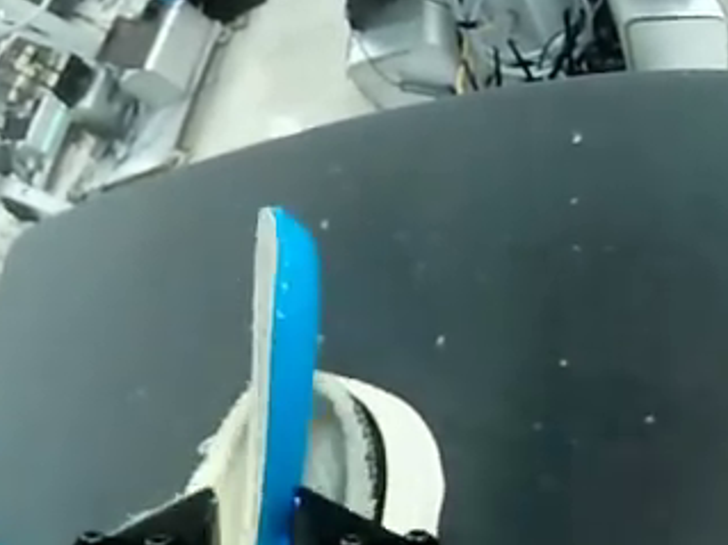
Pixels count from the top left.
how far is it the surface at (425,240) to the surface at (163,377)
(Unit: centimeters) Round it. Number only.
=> 17
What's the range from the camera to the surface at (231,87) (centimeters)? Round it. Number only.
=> 175
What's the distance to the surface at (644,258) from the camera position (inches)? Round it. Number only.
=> 6
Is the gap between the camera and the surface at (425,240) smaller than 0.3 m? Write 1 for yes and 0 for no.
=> 1
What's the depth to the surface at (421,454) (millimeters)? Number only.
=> 160
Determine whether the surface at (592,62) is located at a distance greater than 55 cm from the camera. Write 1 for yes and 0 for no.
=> 1
